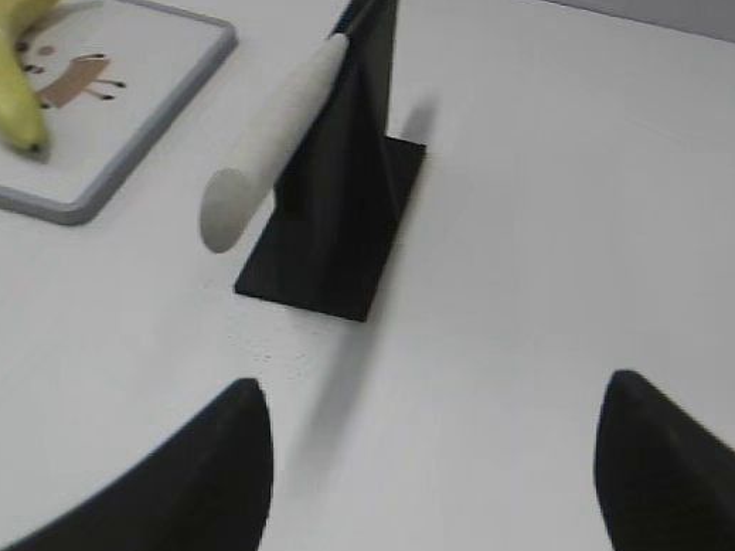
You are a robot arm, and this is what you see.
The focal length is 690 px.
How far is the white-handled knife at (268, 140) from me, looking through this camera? Roughly 0.268 metres.
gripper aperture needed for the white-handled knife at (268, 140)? I'd estimate 0.021 metres.
